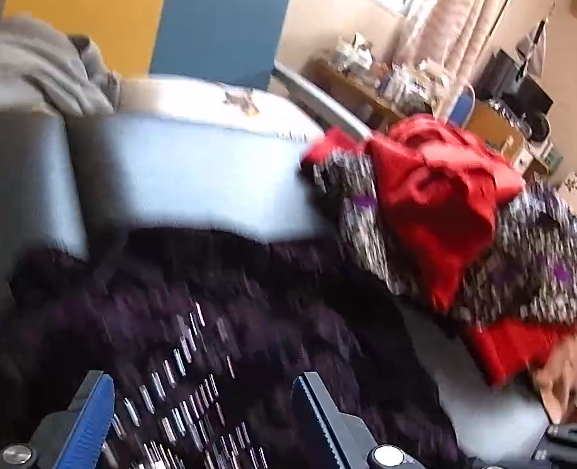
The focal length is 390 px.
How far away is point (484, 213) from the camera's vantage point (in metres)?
0.349

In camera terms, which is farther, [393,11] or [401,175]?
[393,11]

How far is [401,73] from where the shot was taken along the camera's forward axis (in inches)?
54.39

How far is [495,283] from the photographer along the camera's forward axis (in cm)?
36.2

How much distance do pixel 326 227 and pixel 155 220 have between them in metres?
0.182

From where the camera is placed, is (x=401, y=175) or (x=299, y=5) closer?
(x=401, y=175)

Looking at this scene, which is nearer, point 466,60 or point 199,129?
point 199,129

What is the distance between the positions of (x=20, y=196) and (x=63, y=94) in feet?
1.461

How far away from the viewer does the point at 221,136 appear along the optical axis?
475 millimetres

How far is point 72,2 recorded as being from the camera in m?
0.662

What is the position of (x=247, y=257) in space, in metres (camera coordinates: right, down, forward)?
(-0.024, 0.013, 0.222)

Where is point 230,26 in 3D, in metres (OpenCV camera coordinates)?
(-0.128, -0.568, 0.940)

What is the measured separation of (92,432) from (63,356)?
0.208 ft

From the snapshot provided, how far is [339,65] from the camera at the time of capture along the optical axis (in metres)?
1.418

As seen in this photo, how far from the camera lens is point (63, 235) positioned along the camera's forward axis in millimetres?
233

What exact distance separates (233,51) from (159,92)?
1.085 feet

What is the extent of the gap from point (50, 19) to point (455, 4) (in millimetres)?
1608

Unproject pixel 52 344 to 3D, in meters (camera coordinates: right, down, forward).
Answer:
(-0.094, 0.044, 0.130)

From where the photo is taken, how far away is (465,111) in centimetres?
208.6

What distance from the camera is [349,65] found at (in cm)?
140.0

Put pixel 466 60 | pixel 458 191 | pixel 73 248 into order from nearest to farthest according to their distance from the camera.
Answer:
pixel 73 248
pixel 458 191
pixel 466 60

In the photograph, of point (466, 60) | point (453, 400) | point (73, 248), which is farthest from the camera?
point (466, 60)

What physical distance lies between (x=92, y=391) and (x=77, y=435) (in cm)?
1.9
